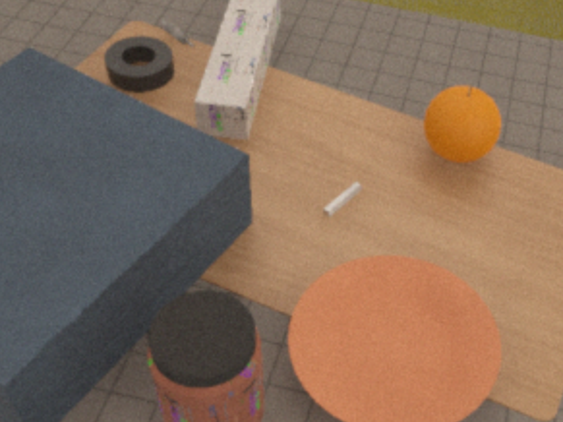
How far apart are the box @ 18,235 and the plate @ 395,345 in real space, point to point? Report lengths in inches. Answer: 10.8 inches
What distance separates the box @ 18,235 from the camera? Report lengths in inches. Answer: 21.5 inches
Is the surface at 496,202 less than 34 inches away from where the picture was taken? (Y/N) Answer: Y
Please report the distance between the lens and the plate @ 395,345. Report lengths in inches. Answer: 22.3 inches
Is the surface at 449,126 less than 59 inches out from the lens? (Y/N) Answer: Y
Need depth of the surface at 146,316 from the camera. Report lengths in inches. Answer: 22.5 inches
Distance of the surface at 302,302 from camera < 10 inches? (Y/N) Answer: N
